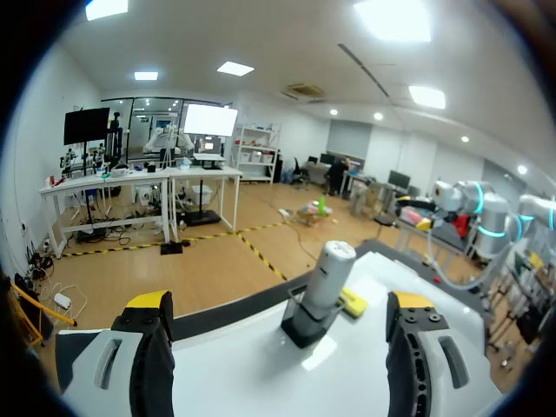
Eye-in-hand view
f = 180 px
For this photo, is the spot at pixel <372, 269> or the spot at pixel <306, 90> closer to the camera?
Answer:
Pretty sure it's the spot at pixel <372, 269>.
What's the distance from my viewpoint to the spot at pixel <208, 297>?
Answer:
Maybe 1.21m.
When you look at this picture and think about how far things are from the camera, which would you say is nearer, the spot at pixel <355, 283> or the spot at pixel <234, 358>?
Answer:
The spot at pixel <234, 358> is in front.
